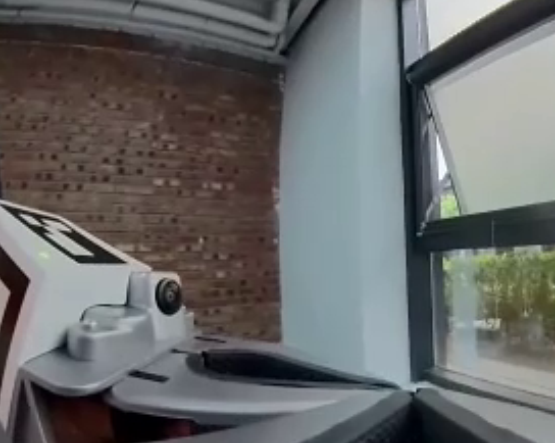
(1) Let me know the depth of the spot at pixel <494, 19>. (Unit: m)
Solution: The depth is 0.88 meters.
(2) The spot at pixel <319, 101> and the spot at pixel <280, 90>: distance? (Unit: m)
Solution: That's roughly 0.82 meters.
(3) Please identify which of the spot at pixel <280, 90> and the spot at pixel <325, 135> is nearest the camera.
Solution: That would be the spot at pixel <325, 135>.
